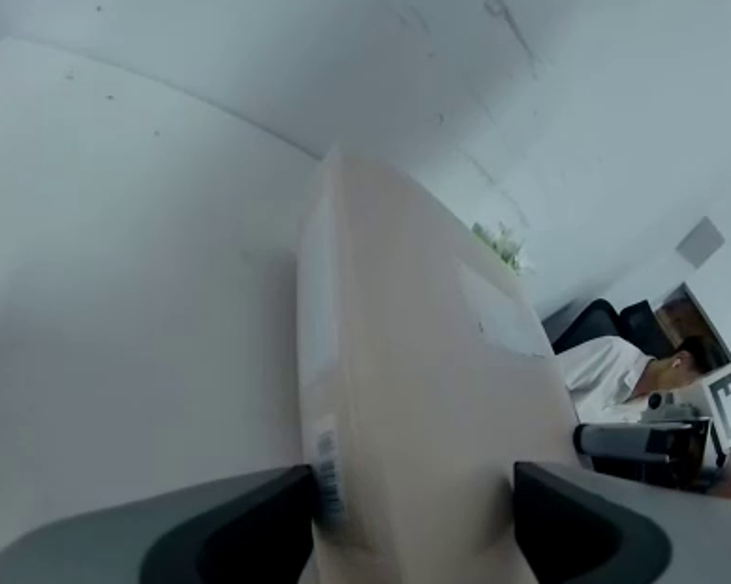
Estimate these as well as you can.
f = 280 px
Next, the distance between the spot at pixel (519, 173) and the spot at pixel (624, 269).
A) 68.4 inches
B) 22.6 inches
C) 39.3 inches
C
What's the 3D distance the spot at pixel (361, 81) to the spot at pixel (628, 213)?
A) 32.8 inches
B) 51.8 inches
A
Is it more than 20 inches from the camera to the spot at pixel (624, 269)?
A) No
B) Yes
B
